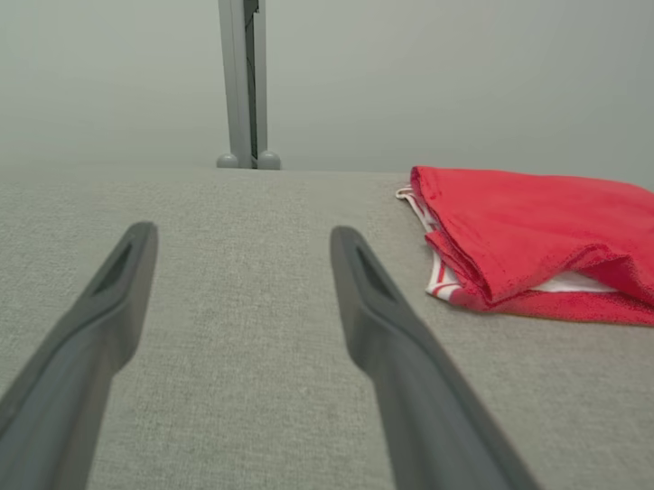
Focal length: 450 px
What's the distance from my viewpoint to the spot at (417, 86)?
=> 68.2 cm
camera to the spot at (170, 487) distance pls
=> 19.4 cm
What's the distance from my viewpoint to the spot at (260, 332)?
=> 26.4 cm
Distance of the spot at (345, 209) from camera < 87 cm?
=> Yes
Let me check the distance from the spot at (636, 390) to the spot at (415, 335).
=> 24.0 cm
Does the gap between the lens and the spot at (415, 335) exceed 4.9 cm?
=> Yes
